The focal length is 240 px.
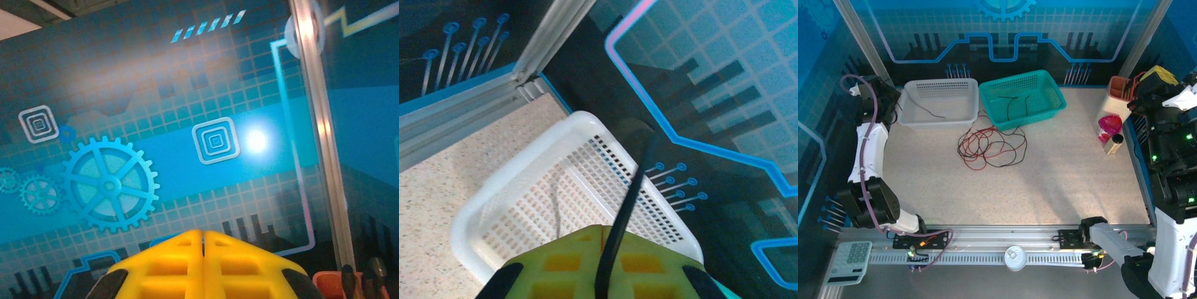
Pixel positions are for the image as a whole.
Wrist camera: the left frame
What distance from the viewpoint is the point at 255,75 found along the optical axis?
62.4 centimetres

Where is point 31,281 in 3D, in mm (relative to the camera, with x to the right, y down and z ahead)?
(-533, 410, 763)

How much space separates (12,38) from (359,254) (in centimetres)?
106.6

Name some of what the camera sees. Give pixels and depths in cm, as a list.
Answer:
- gear [109,185]: 69.7 cm
- blue wall [187,75]: 62.7 cm

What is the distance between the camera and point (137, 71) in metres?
0.627

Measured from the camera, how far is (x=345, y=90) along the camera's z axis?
0.509 metres

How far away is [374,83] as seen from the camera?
0.417m

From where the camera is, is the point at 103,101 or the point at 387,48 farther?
the point at 103,101

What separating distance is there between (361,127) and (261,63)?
27.6 centimetres

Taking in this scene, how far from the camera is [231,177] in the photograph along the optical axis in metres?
0.686

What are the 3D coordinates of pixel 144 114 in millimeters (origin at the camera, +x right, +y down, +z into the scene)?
(-150, -101, 651)

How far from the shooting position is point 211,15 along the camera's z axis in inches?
23.37

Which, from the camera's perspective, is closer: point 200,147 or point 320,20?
point 320,20

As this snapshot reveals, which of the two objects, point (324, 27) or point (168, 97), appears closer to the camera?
point (324, 27)

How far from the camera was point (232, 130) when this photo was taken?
25.86 inches

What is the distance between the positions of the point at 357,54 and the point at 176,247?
513 millimetres

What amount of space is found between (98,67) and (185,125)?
268 millimetres

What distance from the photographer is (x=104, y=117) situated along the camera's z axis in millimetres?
654
